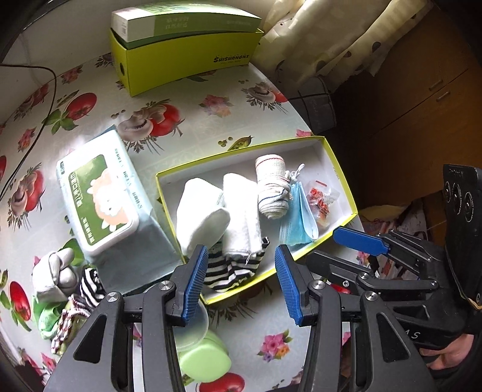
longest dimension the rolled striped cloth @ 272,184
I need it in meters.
0.082 m
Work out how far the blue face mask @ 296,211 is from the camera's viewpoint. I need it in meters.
0.237 m
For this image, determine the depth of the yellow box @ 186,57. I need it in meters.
0.232 m
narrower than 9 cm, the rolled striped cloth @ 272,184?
yep
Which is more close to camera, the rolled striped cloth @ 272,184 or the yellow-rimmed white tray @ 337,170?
the rolled striped cloth
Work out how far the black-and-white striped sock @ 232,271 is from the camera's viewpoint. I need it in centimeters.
19.2 cm
